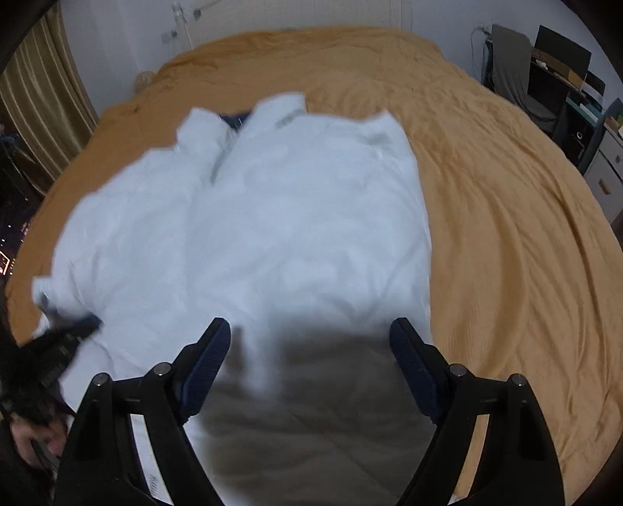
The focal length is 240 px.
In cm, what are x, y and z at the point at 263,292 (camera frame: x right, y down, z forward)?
(-2.8, 2.3, 14.7)

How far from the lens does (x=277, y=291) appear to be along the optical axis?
146 millimetres

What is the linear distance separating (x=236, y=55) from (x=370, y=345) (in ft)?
4.33

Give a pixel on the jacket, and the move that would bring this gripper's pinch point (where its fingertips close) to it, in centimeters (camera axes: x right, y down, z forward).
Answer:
[272,233], offset (-2.6, -5.2, 3.6)

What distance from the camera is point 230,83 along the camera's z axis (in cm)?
56.9

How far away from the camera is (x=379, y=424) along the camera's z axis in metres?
0.11

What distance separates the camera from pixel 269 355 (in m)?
0.14

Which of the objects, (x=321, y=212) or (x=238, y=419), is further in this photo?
(x=321, y=212)

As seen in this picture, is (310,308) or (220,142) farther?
(220,142)

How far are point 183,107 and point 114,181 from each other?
1.307 ft

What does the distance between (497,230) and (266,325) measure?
9.70 inches

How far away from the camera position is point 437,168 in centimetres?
25.1

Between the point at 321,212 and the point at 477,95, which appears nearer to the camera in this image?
the point at 321,212

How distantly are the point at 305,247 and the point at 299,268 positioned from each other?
1.5 cm

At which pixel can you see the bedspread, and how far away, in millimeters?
(506, 233), 194 millimeters

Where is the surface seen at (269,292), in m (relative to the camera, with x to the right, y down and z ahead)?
(-0.024, 0.023, 0.146)

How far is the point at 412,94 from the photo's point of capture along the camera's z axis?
42.2 centimetres

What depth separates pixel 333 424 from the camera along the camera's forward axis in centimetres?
11.8

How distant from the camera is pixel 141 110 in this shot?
0.61 m
